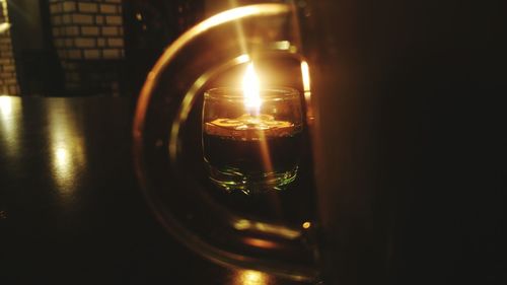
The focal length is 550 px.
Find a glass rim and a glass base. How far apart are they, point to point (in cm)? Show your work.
Glass rim: at (240, 96), depth ≈ 36.0 cm
Glass base: at (250, 180), depth ≈ 35.2 cm
Gap across the image ≈ 5.4 cm
Depth gap = 36.0 - 35.2 = 0.8 cm
Straight-line distance = √(gap across the image² + depth gap²) = √(5.4² + 0.8²) = 5.5 cm
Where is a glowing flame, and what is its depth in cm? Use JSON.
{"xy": [251, 89], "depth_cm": 34.6}
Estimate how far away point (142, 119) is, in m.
0.253
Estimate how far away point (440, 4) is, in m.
0.205
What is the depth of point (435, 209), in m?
0.223
